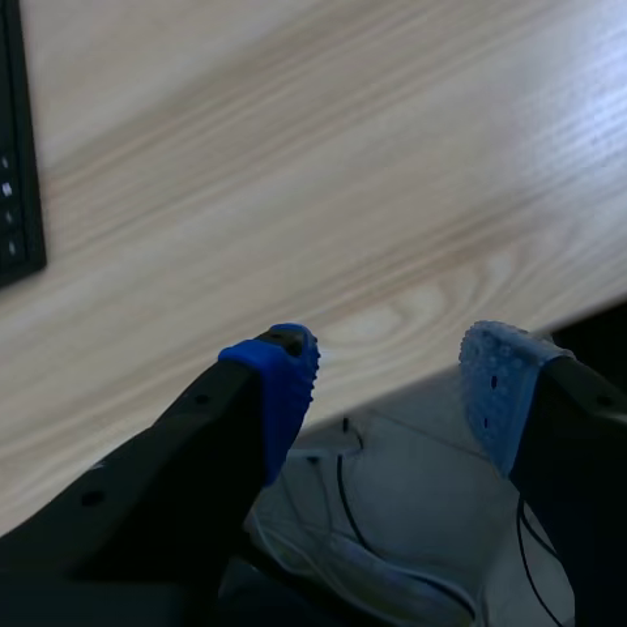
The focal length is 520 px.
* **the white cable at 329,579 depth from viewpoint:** 0.94 meters
